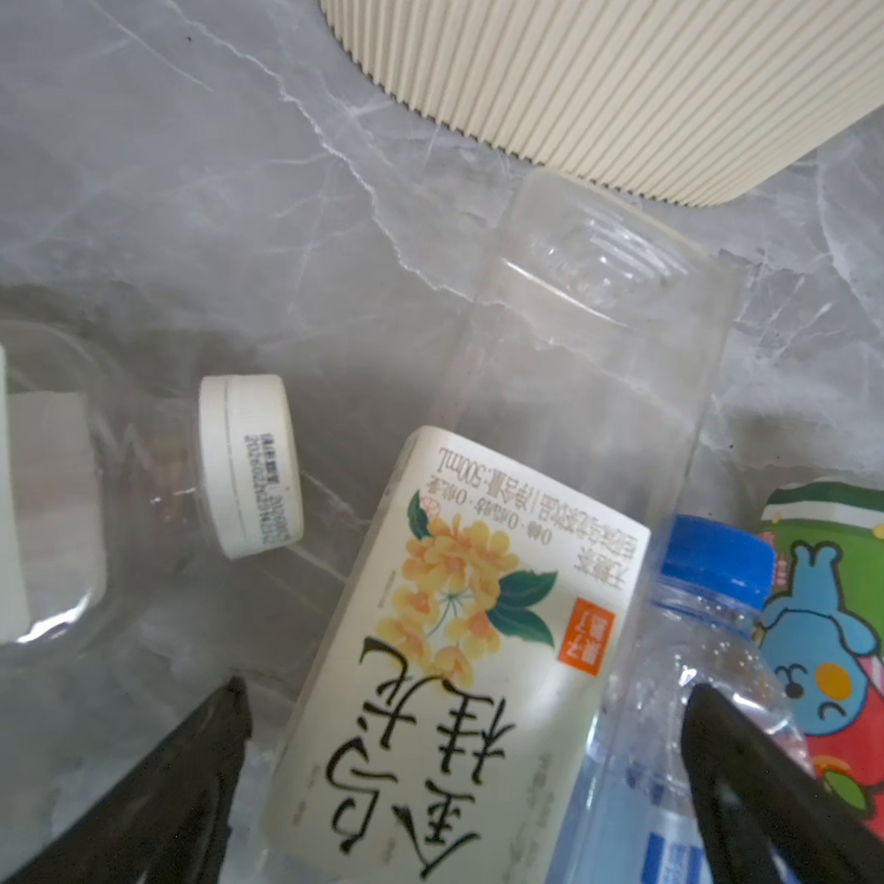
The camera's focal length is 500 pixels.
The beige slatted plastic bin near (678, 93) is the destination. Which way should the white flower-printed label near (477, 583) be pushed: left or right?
right
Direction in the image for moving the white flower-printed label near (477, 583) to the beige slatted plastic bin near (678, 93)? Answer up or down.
up
